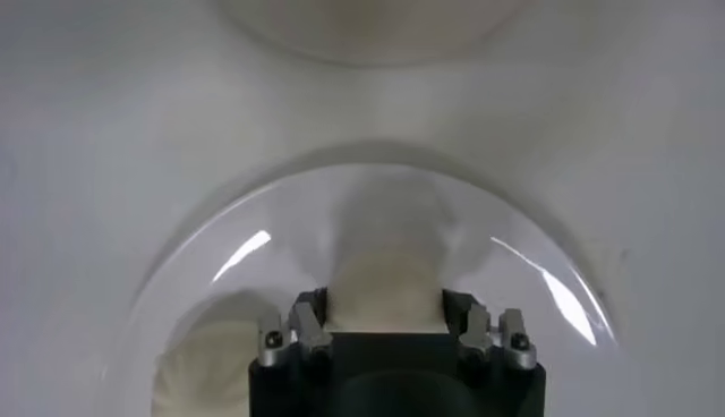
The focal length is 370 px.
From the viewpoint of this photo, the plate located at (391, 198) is 25 centimetres away.
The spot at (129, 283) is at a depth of 24 centimetres.
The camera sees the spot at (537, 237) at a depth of 25 centimetres.
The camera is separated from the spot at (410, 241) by 25 centimetres.
